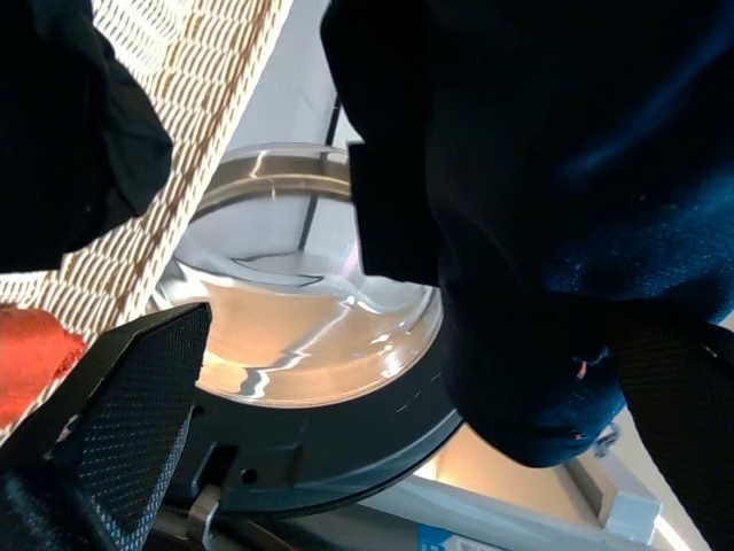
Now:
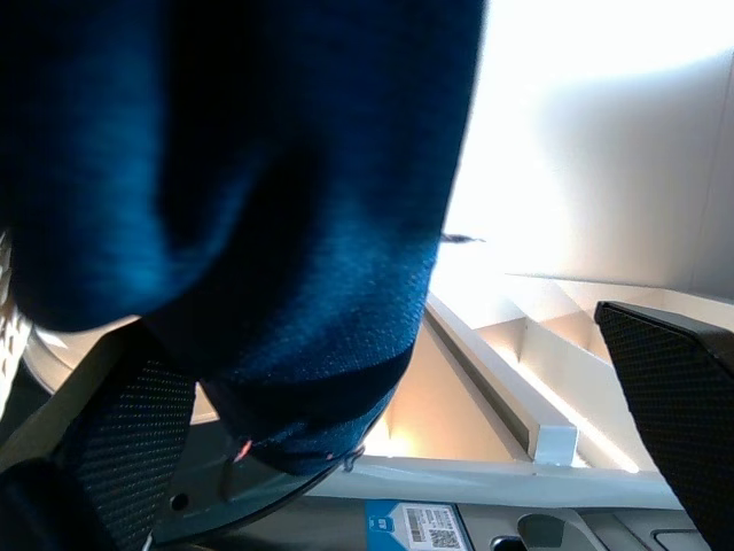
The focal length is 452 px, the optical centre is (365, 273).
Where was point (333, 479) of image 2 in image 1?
[390, 495]
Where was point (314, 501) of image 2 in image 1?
[369, 512]
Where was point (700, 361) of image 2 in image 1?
on the gripper
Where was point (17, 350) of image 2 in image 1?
[139, 306]
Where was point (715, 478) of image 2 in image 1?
on the gripper
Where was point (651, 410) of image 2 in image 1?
on the gripper
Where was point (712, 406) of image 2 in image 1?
on the gripper
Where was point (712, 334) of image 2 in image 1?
on the gripper
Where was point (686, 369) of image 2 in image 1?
on the gripper
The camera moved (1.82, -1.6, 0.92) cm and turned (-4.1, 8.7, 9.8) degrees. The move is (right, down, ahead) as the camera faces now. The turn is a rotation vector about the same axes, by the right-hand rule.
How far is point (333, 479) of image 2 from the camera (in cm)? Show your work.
Same point in image 1: (390, 495)
Lens distortion: small
With the camera's turn undone = (390, 495) rotated by (4.1, -8.7, -9.8) degrees = (355, 454)
Parallax in y = 454 − 479 = -25 px
Pixels from centre = 454 − 273 = 181 px
Depth = (focal length × move down − pixels from centre × move ahead) ÷ parallax = (452 × (-1.6) − 181 × 0.92) ÷ (-25) = (-723.2 − 166.52) ÷ (-25) = -889.72 ÷ (-25) = 35.6 cm
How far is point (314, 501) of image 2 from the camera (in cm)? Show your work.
Same point in image 1: (369, 512)
Lens distortion: small
With the camera's turn undone = (369, 512) rotated by (4.1, -8.7, -9.8) degrees = (338, 475)
Parallax in y = 475 − 501 = -26 px
Pixels from centre = 475 − 273 = 202 px
Depth = (focal length × move down − pixels from centre × move ahead) ÷ parallax = (452 × (-1.6) − 202 × 0.92) ÷ (-26) = (-723.2 − 185.84) ÷ (-26) = -909.04 ÷ (-26) = 35.0 cm
